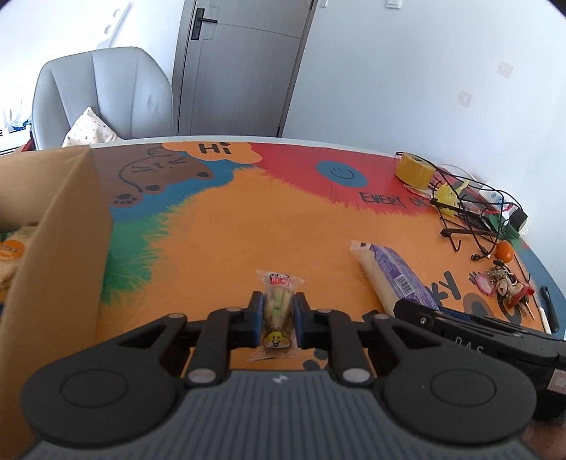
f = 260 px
**Question:** Can you tell how far the open cardboard box at pixel x=60, y=230 is from the camera? Give it in cm.
**Answer:** 10.4 cm

**Question:** Find the real distance, not the image one, between the open cardboard box at pixel x=60, y=230 and the grey door at pixel x=241, y=67. Give it in cm.
**Answer:** 184.8 cm

**Question:** How much distance separates the camera from the grey chair at pixel x=103, y=96? Give it in cm.
**Answer:** 59.1 cm

**Question:** How far is it from the black stand at pixel x=467, y=219 over to the yellow tape roll at pixel x=414, y=172? Give it in cm.
**Answer:** 14.7 cm

**Question:** Tell me the distance from the camera to the orange fruit at pixel x=504, y=251. Give it in cm.
**Answer:** 35.6 cm

**Question:** Depth reading at the black stand at pixel x=467, y=219? Give it in cm.
**Answer:** 42.5 cm

**Question:** Estimate depth: the yellow tape roll at pixel x=414, y=172. Give it in cm.
**Answer:** 47.6 cm

